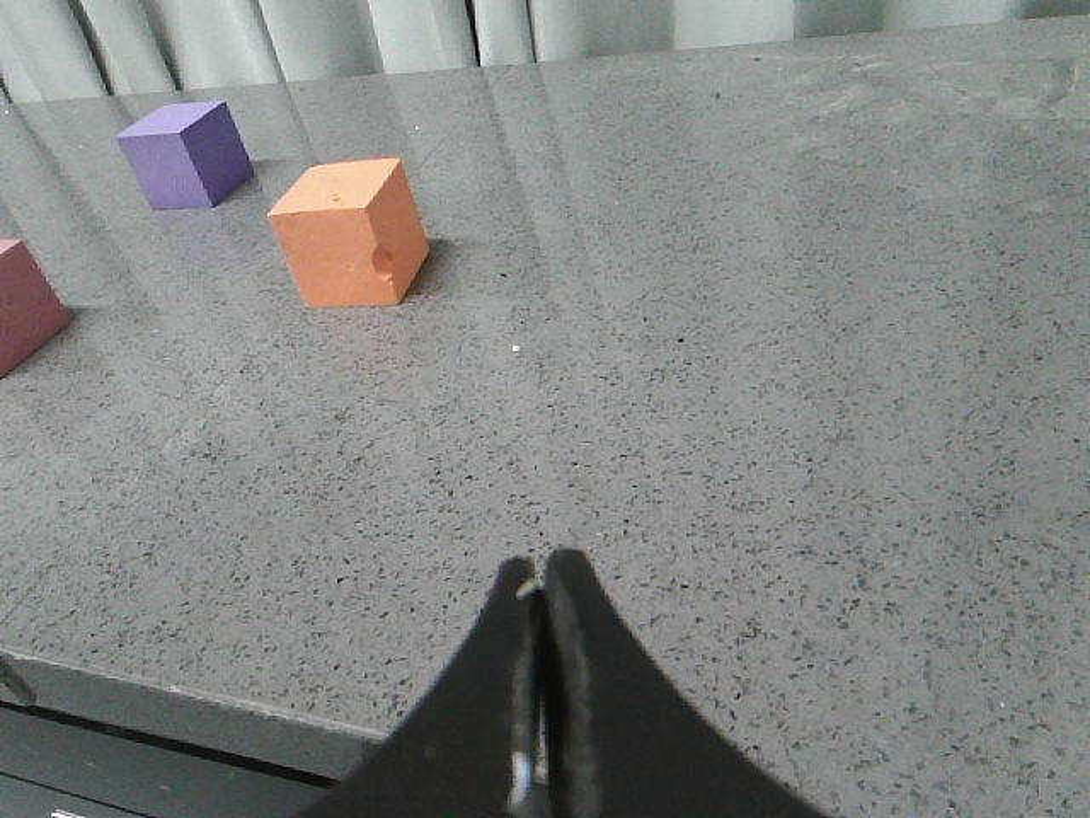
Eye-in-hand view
To slide the orange cube @ column 346, row 222 toward the centre of the photo, which side of it should I push, left or right? Answer: left
If a hand at the photo's centre reaches for the orange cube @ column 346, row 222, does it go left or right? Answer: left
